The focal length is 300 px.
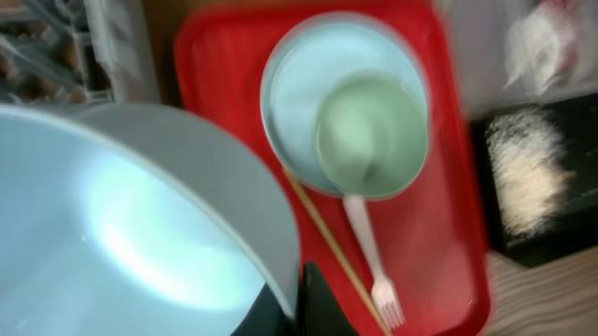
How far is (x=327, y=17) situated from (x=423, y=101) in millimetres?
137

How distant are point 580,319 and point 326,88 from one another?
0.452 m

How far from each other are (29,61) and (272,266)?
302mm

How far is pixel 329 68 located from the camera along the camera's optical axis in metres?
0.320

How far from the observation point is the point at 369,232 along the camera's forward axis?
32.8 centimetres

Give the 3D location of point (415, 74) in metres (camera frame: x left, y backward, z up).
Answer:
(-0.124, -0.325, 0.102)

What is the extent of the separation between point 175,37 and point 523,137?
1.373 feet

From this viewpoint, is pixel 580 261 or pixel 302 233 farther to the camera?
pixel 580 261

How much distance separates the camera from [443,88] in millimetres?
348

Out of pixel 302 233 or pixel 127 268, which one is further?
pixel 302 233

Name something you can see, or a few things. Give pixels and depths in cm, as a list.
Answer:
- pale blue bowl (140, 224): 13.4 cm

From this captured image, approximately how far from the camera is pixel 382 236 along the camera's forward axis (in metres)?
0.337

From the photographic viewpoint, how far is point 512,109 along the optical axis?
370 millimetres

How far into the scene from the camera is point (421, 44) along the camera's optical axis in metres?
0.348

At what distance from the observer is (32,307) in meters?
0.116

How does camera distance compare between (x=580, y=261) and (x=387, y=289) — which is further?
(x=580, y=261)

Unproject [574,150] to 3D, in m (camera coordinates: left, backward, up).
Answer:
(-0.359, -0.393, 0.024)

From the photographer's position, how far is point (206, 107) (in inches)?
11.73
